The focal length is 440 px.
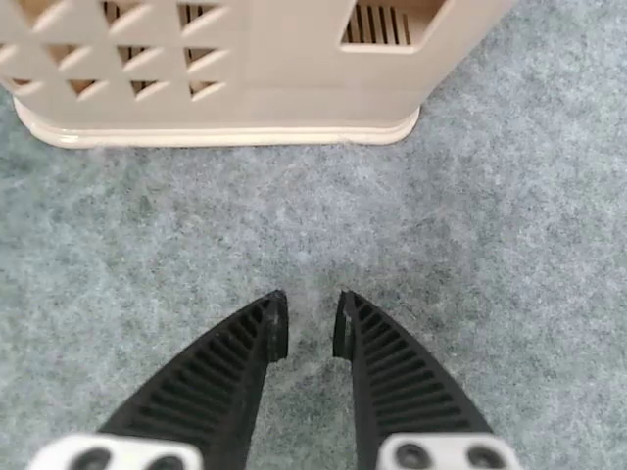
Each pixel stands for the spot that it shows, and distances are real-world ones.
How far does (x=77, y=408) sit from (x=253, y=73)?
108 millimetres

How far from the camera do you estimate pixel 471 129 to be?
0.589 ft

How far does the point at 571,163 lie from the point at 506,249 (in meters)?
0.052

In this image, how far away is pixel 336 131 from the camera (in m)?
0.160

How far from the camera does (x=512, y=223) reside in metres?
0.174

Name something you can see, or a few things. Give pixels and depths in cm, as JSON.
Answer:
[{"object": "basket wall", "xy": [225, 89], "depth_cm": 12.6}]

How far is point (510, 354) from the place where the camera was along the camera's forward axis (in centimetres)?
16.2

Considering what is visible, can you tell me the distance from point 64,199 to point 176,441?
9.9 cm

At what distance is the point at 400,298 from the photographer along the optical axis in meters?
0.157

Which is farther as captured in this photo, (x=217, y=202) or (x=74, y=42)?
(x=217, y=202)

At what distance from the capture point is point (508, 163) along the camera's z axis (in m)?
0.180

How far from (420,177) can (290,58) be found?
7.5cm

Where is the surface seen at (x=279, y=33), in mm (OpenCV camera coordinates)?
(-10, -47, 104)

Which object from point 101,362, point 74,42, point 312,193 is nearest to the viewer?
point 74,42

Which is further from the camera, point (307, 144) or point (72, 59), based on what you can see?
point (307, 144)

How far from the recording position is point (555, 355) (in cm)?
16.6

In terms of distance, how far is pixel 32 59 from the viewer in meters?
0.103

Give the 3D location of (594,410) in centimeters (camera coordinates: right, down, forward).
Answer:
(10.0, 6.5, 16.4)
